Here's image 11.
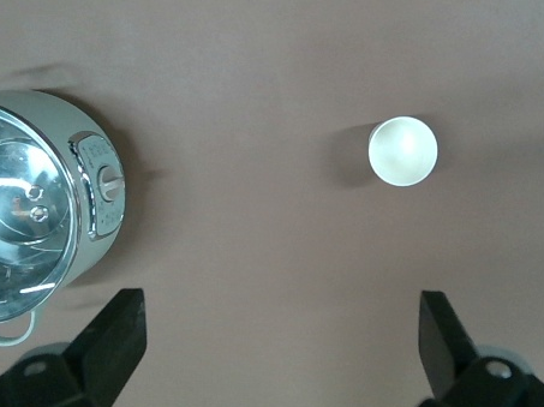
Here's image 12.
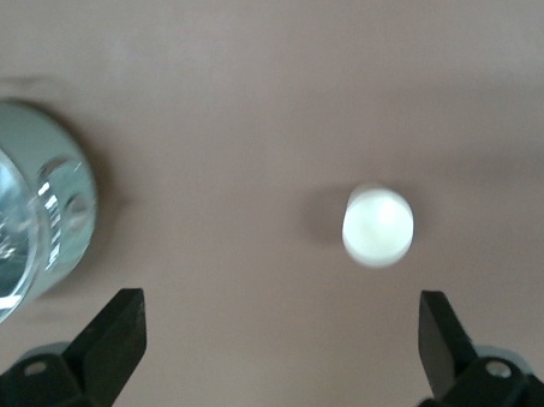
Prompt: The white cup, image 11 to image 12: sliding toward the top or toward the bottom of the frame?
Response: Toward the bottom

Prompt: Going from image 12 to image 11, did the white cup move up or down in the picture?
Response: Up

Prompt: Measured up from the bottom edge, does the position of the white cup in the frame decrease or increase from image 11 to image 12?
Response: Decrease

